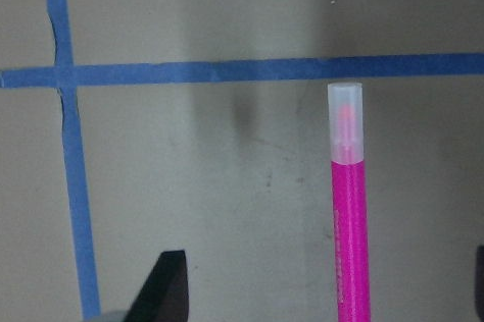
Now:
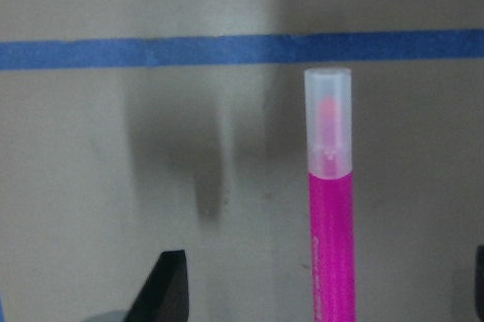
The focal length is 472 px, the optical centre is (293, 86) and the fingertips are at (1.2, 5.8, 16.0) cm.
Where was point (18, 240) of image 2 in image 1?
[111, 214]
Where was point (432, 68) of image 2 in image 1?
[424, 83]
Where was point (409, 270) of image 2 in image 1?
[412, 239]
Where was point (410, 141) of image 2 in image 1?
[409, 138]
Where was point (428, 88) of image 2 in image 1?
[421, 97]
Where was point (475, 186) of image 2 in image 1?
[461, 174]
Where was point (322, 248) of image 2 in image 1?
[342, 218]
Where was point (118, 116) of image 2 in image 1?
[190, 120]
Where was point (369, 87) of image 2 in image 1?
[376, 97]
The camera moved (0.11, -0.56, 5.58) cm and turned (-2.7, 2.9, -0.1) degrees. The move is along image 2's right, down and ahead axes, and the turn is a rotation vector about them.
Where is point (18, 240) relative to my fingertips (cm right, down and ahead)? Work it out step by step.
Same point in image 1: (111, 214)
Lens distortion: small
Corrected for the turn = (111, 214) rotated by (2.7, -2.9, 0.1) degrees = (85, 192)
Parallax in x = 85 - 18 = 67 px
Pixels from centre = 85 - 293 = -208 px
Depth = (focal length × move right - pixels from centre × move ahead) / parallax = (472 × 0.11 - (-208) × 5.58) / 67 = (51.92 - (-1160.64)) / 67 = 1212.56 / 67 = 18.1 cm
Right of the camera = (x - centre x) × depth / focal length = (18 - 293) × 18.1 / 472 = -10.5 cm
Down from the camera = (y - centre y) × depth / focal length = (240 - 86) × 18.1 / 472 = 5.9 cm
Offset = (right, down, depth) - fingertips = (-10.5, 5.9, 18.1) - (1.2, 5.8, 16.0) = (-11.7, 0.1, 2.1) cm
Between the fingers? no
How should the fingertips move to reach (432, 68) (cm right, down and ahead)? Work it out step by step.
Same point in image 1: (424, 83)
Lens distortion: small
Corrected for the turn = (424, 83) rotated by (2.7, -2.9, 0.1) degrees = (399, 61)
Parallax in x = 399 - 432 = -33 px
Pixels from centre = 399 - 293 = 106 px
Depth = (focal length × move right - pixels from centre × move ahead) / parallax = (472 × 0.11 - 106 × 5.58) / (-33) = (51.92 - 591.48) / (-33) = -539.56 / (-33) = 16.4 cm
Right of the camera = (x - centre x) × depth / focal length = (432 - 293) × 16.4 / 472 = 4.8 cm
Down from the camera = (y - centre y) × depth / focal length = (68 - 86) × 16.4 / 472 = -0.6 cm
Offset = (right, down, depth) - fingertips = (4.8, -0.6, 16.4) - (1.2, 5.8, 16.0) = (3.6, -6.4, 0.4) cm
Between the fingers? no
